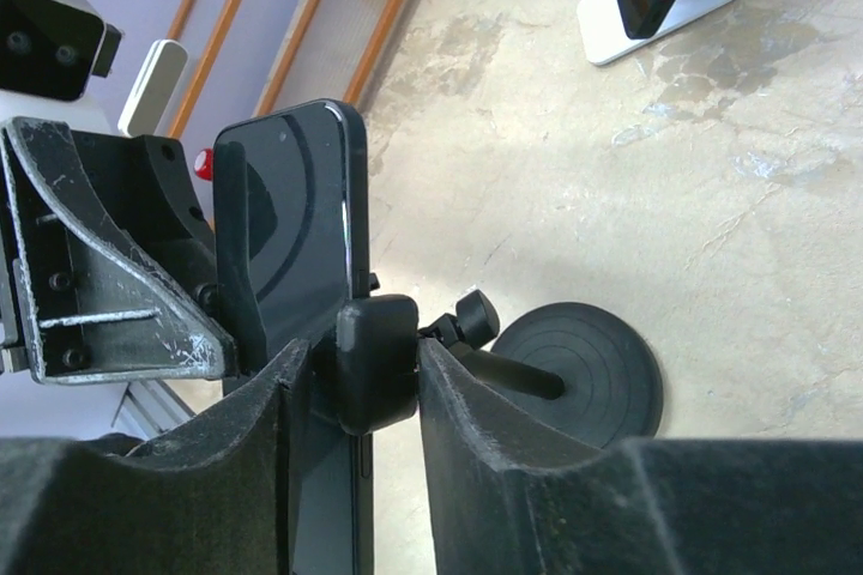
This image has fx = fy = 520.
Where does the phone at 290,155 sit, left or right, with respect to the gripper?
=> Left.
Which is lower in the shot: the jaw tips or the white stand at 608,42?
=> The jaw tips.
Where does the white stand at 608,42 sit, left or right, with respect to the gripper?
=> Right.
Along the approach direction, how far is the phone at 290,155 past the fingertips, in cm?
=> 4.3 centimeters.
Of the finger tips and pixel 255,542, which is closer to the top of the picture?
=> The finger tips.
